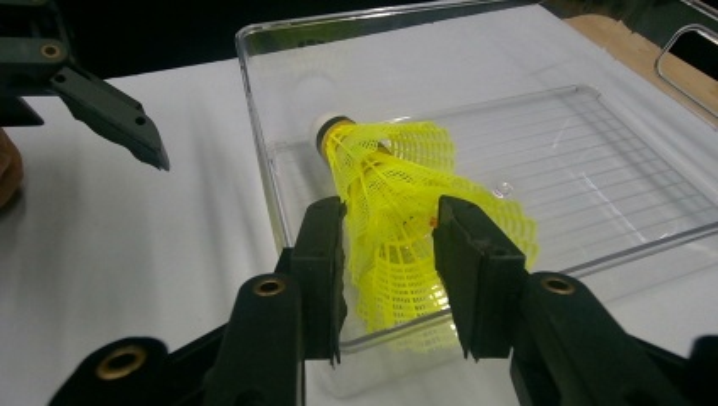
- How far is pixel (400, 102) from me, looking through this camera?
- 26.8 centimeters
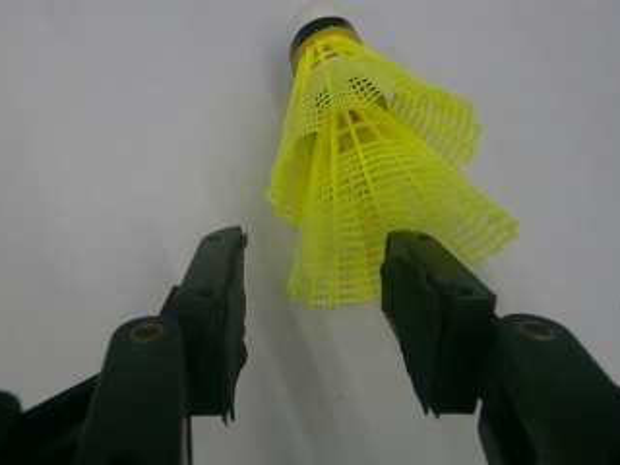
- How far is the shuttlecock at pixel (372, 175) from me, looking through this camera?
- 11.7 centimeters
